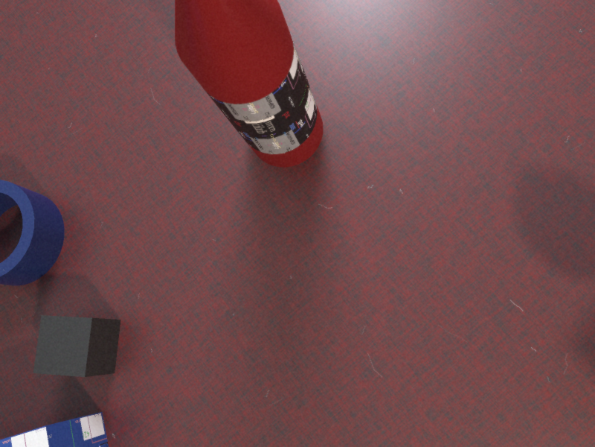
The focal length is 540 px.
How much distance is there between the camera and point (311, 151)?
52.2 cm

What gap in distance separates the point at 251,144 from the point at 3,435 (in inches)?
14.83

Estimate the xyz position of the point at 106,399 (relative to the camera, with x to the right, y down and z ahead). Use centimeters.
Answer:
(-18.4, 16.9, 51.8)

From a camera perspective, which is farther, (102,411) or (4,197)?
(4,197)

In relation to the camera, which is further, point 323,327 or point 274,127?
point 323,327

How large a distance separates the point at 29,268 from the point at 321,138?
12.42 inches

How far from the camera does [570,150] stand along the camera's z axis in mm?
484

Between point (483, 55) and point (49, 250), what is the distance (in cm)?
46.9

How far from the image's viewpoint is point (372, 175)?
20.23 inches

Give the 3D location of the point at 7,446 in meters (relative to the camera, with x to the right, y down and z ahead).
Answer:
(-0.234, 0.180, 0.436)

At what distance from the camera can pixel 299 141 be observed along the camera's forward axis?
0.484 meters

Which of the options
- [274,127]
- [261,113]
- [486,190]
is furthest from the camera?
[486,190]

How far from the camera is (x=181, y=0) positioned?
0.313 metres

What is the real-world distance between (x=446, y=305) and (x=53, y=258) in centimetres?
39.2

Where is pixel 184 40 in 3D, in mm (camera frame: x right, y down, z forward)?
(-71, -115, 340)

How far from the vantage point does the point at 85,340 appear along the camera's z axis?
1.574ft

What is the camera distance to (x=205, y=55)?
1.112 ft

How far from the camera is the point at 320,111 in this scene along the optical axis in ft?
1.763

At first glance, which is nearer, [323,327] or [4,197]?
[323,327]

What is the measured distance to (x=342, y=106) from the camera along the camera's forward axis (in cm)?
53.4

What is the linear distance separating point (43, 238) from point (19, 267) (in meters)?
0.035

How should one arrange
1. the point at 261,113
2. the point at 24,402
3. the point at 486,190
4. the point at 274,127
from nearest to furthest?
the point at 261,113, the point at 274,127, the point at 486,190, the point at 24,402

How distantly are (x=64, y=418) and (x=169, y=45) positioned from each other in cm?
39.7
